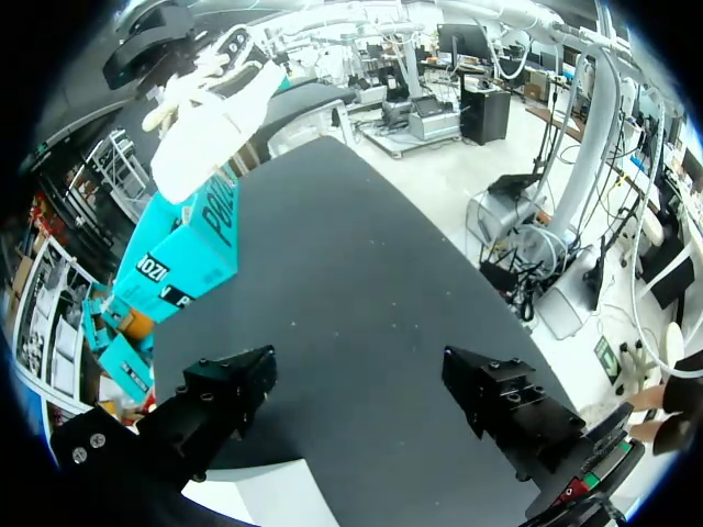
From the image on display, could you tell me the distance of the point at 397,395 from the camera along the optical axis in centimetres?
25.4

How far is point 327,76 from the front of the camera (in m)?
3.22

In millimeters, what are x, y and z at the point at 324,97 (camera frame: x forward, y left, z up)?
(1096, 205, 1038)

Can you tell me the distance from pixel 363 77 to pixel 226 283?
3.85 m

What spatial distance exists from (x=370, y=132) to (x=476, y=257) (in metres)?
1.68

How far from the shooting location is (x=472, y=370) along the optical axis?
77 millimetres

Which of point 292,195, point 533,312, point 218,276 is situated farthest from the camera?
point 533,312

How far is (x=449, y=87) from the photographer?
2.68 m

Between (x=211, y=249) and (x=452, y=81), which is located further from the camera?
(x=452, y=81)

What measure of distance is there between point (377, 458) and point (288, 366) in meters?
0.18

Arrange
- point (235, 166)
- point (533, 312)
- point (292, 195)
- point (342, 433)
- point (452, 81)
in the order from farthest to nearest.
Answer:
1. point (452, 81)
2. point (235, 166)
3. point (533, 312)
4. point (292, 195)
5. point (342, 433)

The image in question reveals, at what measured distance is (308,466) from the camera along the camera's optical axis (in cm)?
21.7

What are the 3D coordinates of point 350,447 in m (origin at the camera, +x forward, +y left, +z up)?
(0.227, 0.010, -0.219)

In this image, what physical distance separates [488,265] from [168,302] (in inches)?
47.13

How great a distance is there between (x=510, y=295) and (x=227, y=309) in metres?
1.04

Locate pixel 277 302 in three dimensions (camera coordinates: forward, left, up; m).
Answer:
(0.367, 0.135, -0.053)

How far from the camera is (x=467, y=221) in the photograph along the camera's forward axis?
1089mm

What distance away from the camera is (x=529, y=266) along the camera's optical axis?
87.8 cm

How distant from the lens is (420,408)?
0.24 m

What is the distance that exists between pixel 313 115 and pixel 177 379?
134.1cm

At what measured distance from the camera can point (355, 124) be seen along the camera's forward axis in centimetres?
226.6

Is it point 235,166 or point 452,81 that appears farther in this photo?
point 452,81

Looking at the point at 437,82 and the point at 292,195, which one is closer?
the point at 292,195
